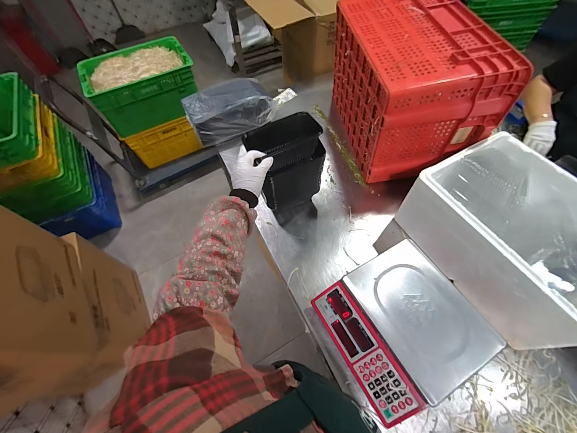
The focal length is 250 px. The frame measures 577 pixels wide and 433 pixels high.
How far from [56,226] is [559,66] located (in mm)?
2471

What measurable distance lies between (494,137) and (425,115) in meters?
0.219

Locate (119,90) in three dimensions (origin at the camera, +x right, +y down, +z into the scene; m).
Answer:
(-0.939, -0.697, 1.403)

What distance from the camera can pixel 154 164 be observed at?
1870 millimetres

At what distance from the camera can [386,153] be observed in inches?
30.26

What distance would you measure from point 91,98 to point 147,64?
410 mm

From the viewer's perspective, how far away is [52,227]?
1.476 meters

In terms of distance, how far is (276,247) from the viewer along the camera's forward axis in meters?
0.790

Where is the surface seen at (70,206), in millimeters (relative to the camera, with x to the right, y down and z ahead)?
(-1288, -62, 1492)

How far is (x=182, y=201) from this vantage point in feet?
6.181

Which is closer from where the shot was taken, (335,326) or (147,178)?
(335,326)

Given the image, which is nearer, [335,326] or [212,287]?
[212,287]

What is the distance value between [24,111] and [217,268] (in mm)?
1630

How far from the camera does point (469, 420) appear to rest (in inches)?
21.95

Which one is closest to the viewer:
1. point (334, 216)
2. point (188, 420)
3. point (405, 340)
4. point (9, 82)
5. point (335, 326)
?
point (188, 420)

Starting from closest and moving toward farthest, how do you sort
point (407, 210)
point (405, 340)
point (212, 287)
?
point (212, 287) → point (405, 340) → point (407, 210)

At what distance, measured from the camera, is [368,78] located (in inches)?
27.75

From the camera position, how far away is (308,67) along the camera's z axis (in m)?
1.231

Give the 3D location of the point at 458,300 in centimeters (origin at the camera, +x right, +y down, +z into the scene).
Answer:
(38.7, 19.2, 57.6)

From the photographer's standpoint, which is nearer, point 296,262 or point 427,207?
point 427,207

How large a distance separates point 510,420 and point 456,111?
0.729m

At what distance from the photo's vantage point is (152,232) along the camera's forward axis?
182.6 centimetres

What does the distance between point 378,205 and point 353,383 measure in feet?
1.749
